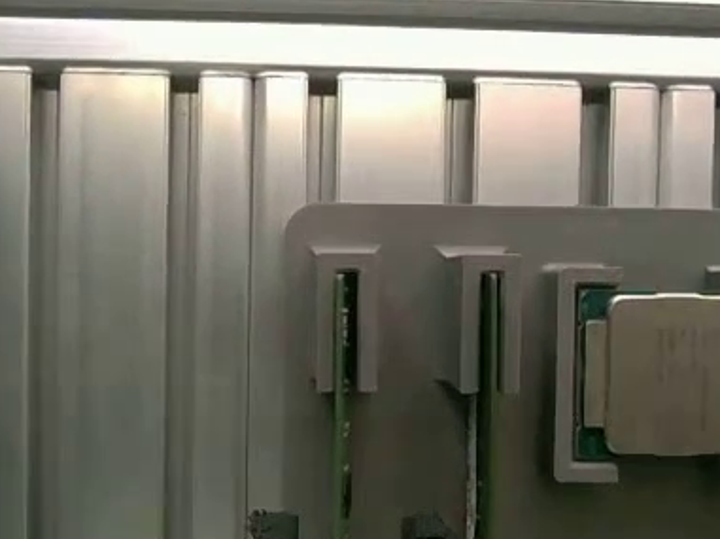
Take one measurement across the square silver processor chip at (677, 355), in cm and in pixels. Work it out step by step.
Actual span ~ 4.3 cm
Edges: (675, 454), (679, 294)
Span in the image = sqrt((679 - 675)**2 + (454 - 294)**2) = 160 px
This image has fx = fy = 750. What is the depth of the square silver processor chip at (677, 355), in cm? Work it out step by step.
Distance = focal length * actual span / span in the image = 750 * 4.3 / 160 = 20.2 cm
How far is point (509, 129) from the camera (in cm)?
21.6
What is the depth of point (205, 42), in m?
0.214
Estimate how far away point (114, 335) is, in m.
0.215
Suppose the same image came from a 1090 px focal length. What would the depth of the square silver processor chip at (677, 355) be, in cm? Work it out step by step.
Distance = focal length * actual span / span in the image = 1090 * 4.3 / 160 = 29.3 cm
